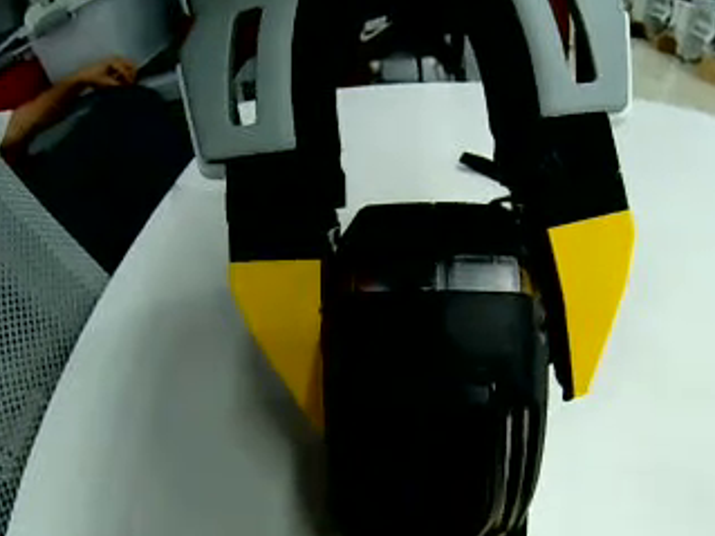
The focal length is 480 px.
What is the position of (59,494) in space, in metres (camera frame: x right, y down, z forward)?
(-0.126, 0.081, 0.149)

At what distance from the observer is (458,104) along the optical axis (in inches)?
16.07

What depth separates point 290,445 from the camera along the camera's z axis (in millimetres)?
158

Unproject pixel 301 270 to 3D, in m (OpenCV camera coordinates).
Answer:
(-0.012, 0.000, 0.102)

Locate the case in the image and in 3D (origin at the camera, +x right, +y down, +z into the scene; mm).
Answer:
(440, 418), at (14, 26, 79)

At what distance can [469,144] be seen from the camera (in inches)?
13.28

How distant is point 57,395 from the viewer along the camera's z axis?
19.1cm

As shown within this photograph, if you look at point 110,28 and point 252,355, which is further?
point 110,28

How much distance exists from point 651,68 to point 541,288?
3778mm

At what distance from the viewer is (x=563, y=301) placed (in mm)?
99

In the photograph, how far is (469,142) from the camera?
0.342 metres

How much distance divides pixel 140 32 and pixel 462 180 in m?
1.121

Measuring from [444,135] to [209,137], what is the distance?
0.281m

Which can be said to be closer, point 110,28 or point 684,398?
point 684,398

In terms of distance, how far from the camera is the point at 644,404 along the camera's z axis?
0.146 metres

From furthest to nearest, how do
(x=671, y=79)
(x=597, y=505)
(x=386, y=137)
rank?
(x=671, y=79) → (x=386, y=137) → (x=597, y=505)

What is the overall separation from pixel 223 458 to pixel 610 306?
0.447ft

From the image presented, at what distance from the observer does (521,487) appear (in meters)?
0.080
